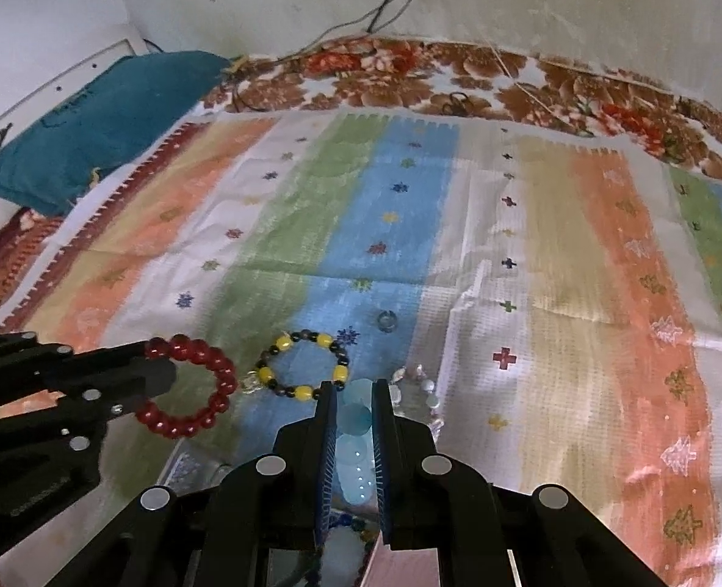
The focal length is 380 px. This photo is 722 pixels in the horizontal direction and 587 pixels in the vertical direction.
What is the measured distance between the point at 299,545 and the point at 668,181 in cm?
71.0

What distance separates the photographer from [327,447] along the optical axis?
86 millimetres

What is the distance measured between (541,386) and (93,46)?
135.3 cm

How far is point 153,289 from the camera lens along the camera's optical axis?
0.397m

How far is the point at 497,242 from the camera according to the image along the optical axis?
0.392 m

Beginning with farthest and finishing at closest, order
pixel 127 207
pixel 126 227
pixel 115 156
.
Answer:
pixel 115 156
pixel 127 207
pixel 126 227

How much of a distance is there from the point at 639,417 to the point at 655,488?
0.066 m

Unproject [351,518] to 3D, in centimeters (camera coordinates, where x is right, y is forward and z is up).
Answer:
(-0.7, 22.6, -15.4)

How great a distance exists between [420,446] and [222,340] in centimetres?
30.1

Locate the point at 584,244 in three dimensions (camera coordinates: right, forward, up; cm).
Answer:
(26.1, 38.0, 5.9)

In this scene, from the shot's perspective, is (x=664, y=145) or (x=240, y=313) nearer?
(x=240, y=313)

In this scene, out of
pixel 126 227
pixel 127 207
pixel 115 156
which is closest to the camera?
pixel 126 227

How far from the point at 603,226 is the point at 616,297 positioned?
0.417 feet

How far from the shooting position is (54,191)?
54.5 centimetres

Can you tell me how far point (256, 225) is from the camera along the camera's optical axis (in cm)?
45.6

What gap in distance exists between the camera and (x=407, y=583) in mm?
192

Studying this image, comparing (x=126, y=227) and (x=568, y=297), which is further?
(x=126, y=227)

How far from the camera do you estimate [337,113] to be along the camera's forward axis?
652 millimetres

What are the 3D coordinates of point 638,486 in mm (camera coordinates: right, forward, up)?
(223, 209, -152)

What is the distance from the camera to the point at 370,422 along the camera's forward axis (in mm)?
113

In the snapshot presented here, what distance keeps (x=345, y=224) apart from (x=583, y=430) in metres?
0.334

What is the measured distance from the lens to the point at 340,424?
0.114m

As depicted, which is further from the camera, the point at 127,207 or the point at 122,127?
the point at 122,127
